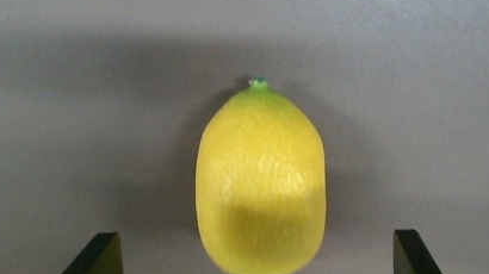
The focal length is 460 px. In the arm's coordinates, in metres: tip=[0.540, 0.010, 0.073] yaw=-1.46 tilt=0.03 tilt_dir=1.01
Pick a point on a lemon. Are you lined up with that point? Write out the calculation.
Lemon: at (260, 169)
Where the gripper would land: (262, 214)
Error right in the image: about -0.001 m
Error up in the image: about 0.018 m
Image right, in the arm's axes = (cos(yaw), sin(yaw)) = (cos(-1.46), sin(-1.46)) = (0.111, -0.994)
Image up, in the arm's axes = (-sin(yaw), cos(yaw)) = (0.994, 0.111)
Move = error right * image right + error up * image up = -0.001 * (0.111, -0.994) + 0.018 * (0.994, 0.111) = (0.018, 0.003) m
New position = tip + move = (0.540, 0.010) + (0.018, 0.003) = (0.558, 0.013) m
Distance to move = sqrt(0.018^2 + 0.003^2) = 0.018 m
Lined up (within 0.02 m)? 0.018 < 0.02, so yes
